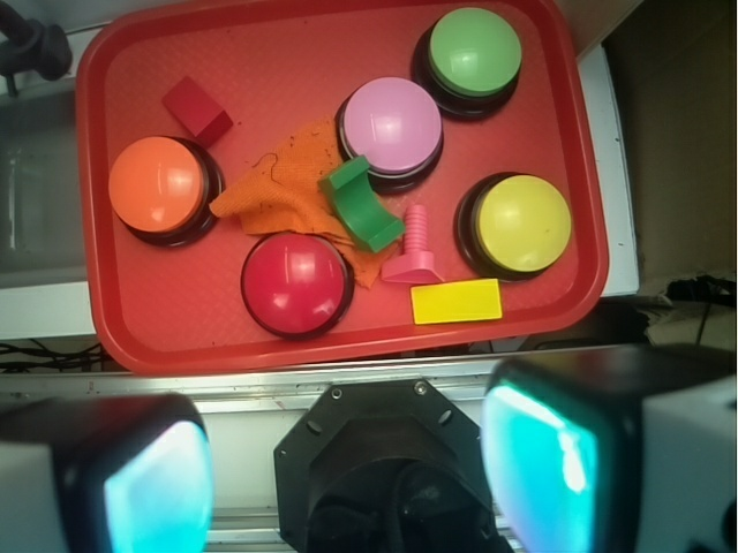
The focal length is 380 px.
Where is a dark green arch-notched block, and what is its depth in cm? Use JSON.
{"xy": [360, 204], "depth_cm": 27.3}
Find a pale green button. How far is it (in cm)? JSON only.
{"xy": [473, 52], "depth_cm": 27.7}
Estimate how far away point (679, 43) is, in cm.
25.9
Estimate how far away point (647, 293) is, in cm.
31.6
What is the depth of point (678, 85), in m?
0.269
